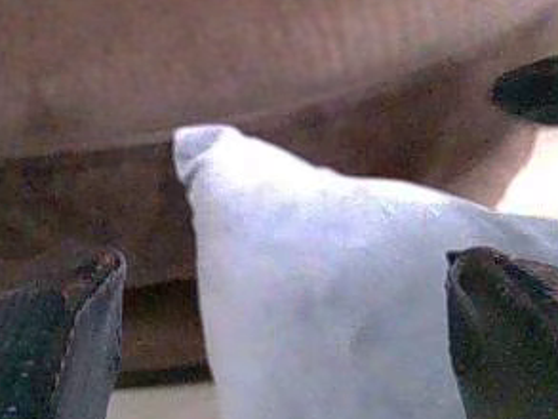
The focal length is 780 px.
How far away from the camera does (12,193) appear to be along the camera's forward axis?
437mm

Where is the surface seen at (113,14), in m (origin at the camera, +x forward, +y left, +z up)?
(0.420, 0.091, 0.108)

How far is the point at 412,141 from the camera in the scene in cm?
49.9

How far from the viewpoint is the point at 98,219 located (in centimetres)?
46.3

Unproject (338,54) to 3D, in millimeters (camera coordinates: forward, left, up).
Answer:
(433, -33, 86)

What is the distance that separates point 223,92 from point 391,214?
0.404ft

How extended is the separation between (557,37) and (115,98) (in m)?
0.304

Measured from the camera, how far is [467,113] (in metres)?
0.511

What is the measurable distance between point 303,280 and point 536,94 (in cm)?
13.0

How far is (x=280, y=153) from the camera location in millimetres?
408

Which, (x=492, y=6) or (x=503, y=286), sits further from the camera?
(x=492, y=6)

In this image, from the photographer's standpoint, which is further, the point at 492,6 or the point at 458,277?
the point at 492,6

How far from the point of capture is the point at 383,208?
357 mm

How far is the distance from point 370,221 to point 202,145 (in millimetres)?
111

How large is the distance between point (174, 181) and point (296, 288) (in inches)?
4.84

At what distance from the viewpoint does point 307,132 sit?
447mm

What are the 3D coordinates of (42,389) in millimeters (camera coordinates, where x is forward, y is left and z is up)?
(66, 20, -16)

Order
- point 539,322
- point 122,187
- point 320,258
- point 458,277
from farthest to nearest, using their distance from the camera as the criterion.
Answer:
1. point 122,187
2. point 320,258
3. point 458,277
4. point 539,322

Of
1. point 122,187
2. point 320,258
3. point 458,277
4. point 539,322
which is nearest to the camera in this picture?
point 539,322

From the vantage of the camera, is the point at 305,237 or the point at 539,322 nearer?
the point at 539,322

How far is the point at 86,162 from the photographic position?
0.425m

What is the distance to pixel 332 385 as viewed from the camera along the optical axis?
0.360 meters

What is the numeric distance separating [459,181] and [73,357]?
528mm
